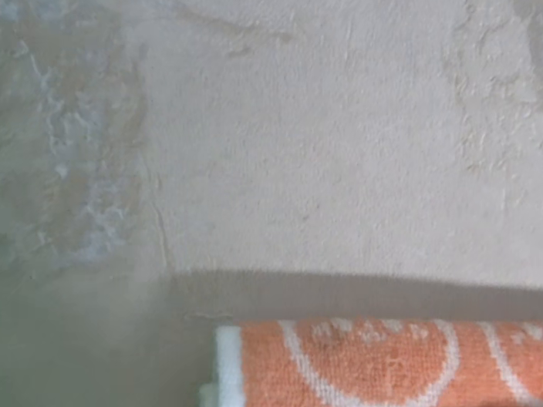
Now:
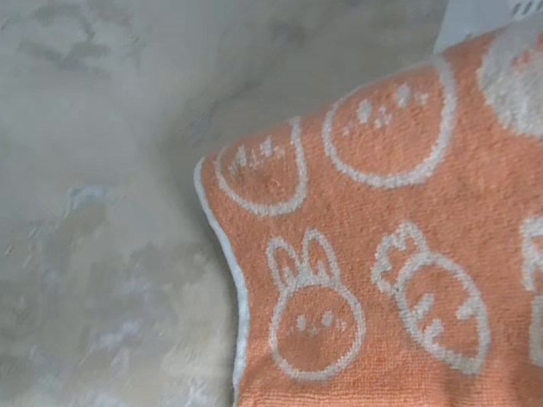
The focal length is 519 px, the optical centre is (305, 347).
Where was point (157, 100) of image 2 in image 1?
out of view
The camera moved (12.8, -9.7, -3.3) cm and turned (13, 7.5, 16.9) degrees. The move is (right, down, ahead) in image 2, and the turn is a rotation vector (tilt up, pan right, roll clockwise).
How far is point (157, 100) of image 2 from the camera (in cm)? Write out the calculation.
In image 1: out of view, so can't triangulate
Depth by eye ≈ 28.3 cm
